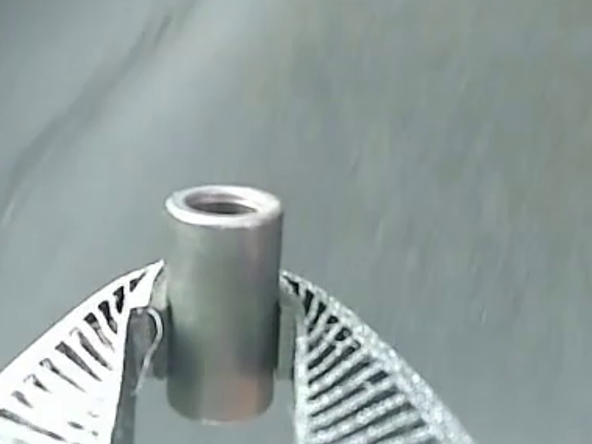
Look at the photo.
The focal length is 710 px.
[request] Which lies at the greater depth: pixel column 380, row 422 or the upright sleeve at column 224, row 340?
[reply] upright sleeve at column 224, row 340
[request] Give the depth of pixel column 158, row 208 relative to the camera. In millimeters, please. A rough figure will do.
[reply] 296
[request] Which is farther away in this picture, pixel column 141, row 305 or pixel column 275, row 63?
[reply] pixel column 275, row 63
